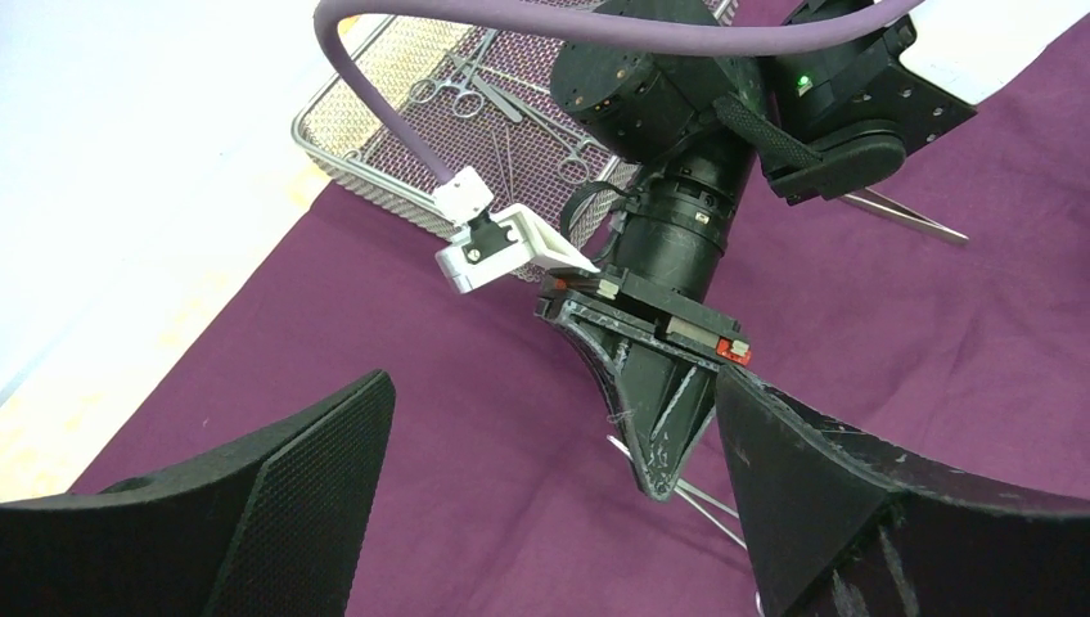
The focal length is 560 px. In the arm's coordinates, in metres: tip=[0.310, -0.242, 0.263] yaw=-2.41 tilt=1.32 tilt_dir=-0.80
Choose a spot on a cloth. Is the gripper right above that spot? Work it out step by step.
Cloth: pixel (920, 334)
Spot straight below the gripper: (608, 497)
Offset right in the picture ≈ 0.220 m
Offset up in the picture ≈ 0.104 m
Picture right, in the arm's axes = (cos(yaw), sin(yaw)) = (cos(-2.41), sin(-2.41)) = (-0.744, -0.668)
Picture up, in the arm's axes = (-sin(yaw), cos(yaw)) = (0.668, -0.744)
Move = offset right · picture right + offset up · picture up = 0.220 · (-0.744, -0.668) + 0.104 · (0.668, -0.744) = (-0.094, -0.224) m
Target = tip + move = (0.310, -0.242) + (-0.094, -0.224) = (0.216, -0.466) m
Distance to move = √((-0.094)² + (-0.224)²) = 0.243 m
Lined up (within 0.02 m)? 0.243 ≥ 0.02, so no
